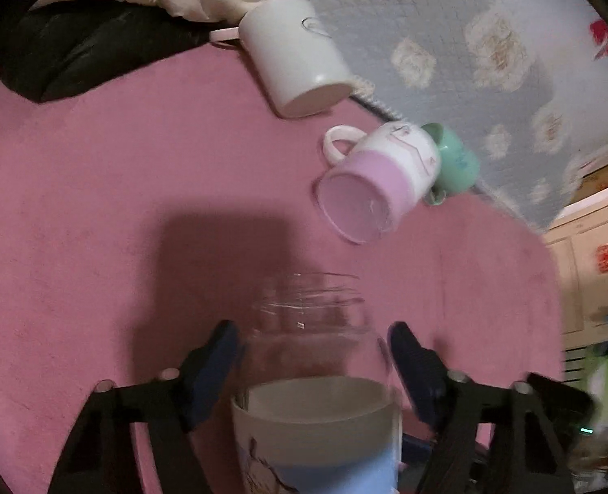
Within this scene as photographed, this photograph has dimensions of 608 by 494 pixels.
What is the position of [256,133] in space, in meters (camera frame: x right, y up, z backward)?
(-0.040, 0.095, -0.193)

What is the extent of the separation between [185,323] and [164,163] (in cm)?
10.5

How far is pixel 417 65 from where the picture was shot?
33.0 cm

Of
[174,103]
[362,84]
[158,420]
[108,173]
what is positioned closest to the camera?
[158,420]

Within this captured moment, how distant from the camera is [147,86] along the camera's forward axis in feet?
0.50

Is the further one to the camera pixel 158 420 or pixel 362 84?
pixel 362 84

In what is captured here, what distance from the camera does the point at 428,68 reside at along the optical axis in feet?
1.09

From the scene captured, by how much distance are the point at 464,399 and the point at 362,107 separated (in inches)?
14.96

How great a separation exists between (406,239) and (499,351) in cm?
25.6

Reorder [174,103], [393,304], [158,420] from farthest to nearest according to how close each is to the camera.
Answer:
1. [393,304]
2. [174,103]
3. [158,420]

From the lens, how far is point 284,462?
0.06 metres

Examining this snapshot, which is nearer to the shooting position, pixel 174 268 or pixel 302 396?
pixel 302 396

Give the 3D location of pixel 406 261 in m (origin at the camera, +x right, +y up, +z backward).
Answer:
(0.106, -0.015, -0.244)

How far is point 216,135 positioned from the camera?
172mm

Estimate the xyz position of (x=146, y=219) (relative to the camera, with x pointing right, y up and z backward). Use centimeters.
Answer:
(-9.4, 1.7, -12.6)

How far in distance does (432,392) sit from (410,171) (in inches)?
6.34

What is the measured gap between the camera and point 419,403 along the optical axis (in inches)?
2.76

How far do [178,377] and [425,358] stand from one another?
92 mm

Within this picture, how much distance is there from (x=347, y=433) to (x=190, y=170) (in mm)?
170

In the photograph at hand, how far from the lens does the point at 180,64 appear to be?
178 millimetres

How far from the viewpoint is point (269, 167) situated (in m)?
0.19

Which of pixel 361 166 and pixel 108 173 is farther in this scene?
pixel 361 166

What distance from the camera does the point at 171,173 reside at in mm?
144
